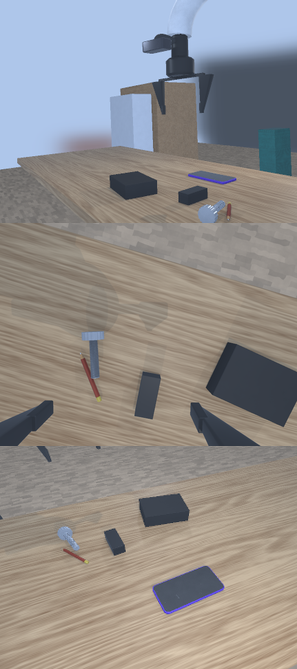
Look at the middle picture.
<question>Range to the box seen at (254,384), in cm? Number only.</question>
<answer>33.0</answer>
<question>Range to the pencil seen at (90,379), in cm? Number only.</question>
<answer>36.0</answer>
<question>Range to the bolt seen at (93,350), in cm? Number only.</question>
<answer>33.9</answer>
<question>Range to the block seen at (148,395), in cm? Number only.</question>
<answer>34.2</answer>
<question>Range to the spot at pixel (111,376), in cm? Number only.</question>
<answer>36.8</answer>
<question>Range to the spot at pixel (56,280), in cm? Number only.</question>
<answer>35.8</answer>
